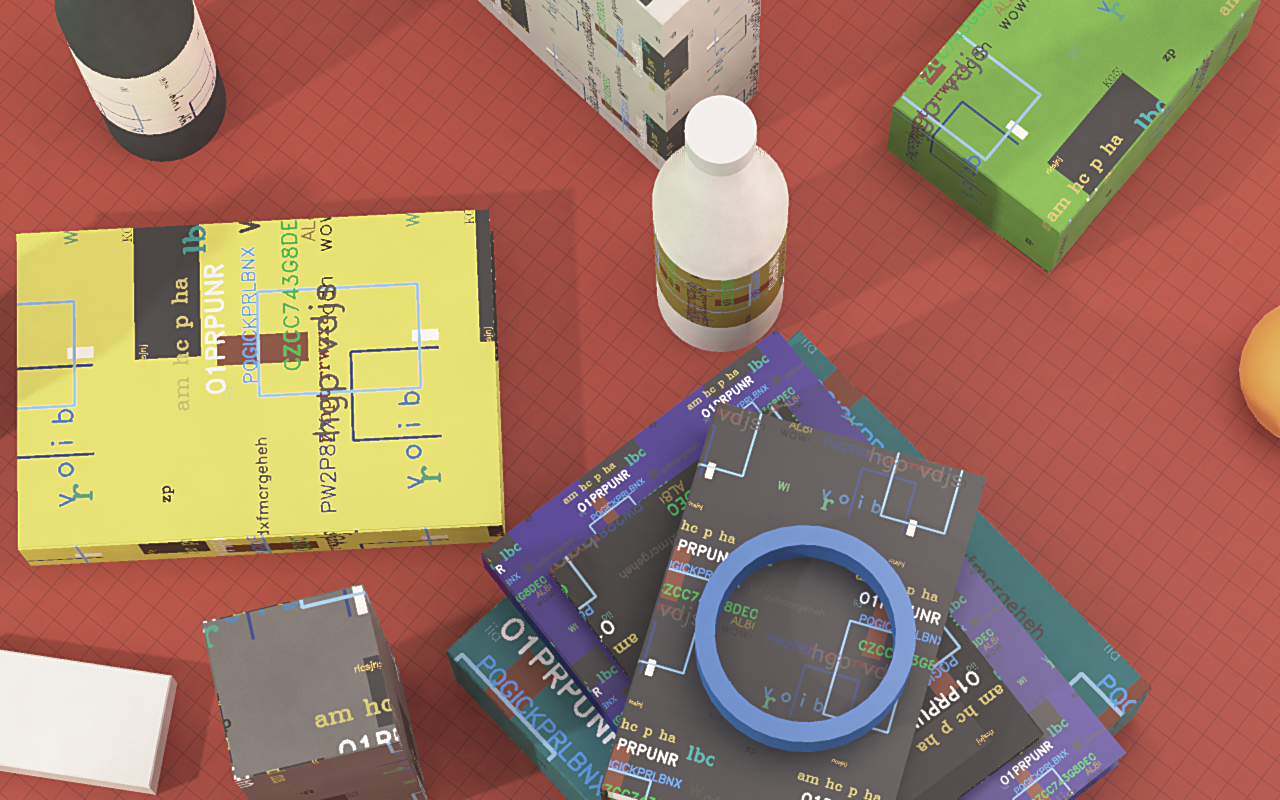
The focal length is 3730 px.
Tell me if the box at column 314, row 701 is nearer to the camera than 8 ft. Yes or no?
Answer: yes
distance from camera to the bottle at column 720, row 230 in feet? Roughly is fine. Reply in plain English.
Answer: The distance between the lens and the bottle at column 720, row 230 is 5 ft.
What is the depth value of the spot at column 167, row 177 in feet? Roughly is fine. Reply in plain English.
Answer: The depth of the spot at column 167, row 177 is 6 ft.
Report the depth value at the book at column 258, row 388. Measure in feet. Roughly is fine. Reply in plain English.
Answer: The book at column 258, row 388 lies at roughly 6 ft from the camera.
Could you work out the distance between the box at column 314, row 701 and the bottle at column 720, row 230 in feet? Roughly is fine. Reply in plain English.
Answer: The box at column 314, row 701 and the bottle at column 720, row 230 are 1 ft apart.
